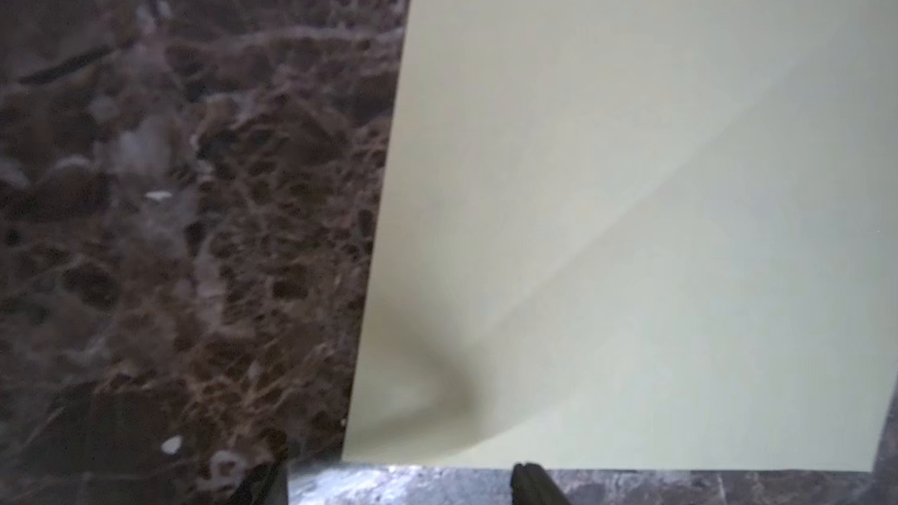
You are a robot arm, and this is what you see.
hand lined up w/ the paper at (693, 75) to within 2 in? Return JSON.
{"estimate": false}
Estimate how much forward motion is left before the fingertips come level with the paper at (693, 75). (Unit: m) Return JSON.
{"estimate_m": 0.056}
